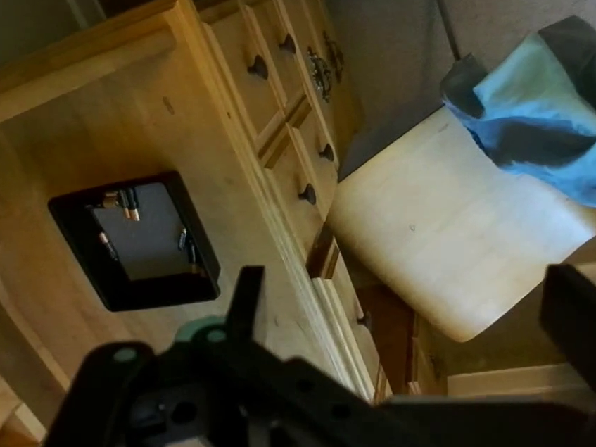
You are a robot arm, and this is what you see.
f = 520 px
how wide the tray @ (137, 297) is?
6.9 inches
Tell me how far into the scene the tray @ (137, 297) sits, measured from the camera.
27.3 inches
